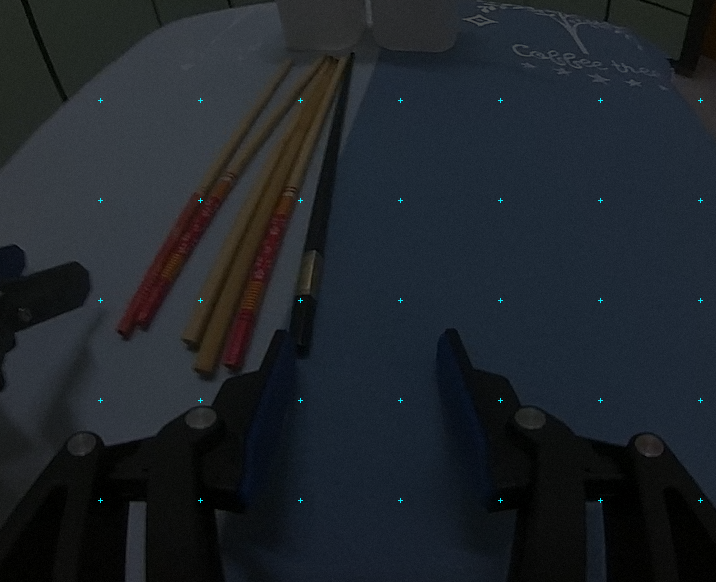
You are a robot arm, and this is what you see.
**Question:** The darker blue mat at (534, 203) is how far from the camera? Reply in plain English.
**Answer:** The depth is 0.168 m.

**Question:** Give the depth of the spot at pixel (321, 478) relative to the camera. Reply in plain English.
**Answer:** The spot at pixel (321, 478) sits about 0.114 m away.

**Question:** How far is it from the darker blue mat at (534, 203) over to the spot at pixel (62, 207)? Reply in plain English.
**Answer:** 0.267 m

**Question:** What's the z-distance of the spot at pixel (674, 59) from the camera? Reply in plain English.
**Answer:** It's 1.165 m away.

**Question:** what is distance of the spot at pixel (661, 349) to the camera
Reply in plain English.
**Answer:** Estimated at 0.121 m.

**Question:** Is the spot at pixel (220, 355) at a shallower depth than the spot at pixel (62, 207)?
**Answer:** yes

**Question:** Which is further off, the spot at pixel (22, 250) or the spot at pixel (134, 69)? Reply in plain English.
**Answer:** The spot at pixel (134, 69) is further.

